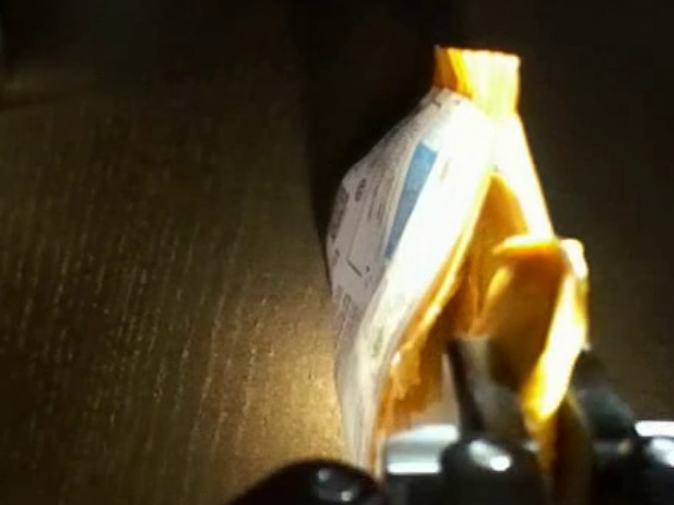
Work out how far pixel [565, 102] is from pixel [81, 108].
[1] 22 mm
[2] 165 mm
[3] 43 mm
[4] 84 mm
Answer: [2] 165 mm
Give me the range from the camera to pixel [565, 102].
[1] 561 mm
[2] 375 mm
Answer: [2] 375 mm
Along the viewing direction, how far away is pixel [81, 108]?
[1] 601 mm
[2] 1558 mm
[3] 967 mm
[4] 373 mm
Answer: [4] 373 mm
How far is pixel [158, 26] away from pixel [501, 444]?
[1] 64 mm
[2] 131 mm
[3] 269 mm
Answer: [3] 269 mm
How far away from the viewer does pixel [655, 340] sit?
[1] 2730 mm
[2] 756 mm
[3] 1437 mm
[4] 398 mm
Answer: [4] 398 mm
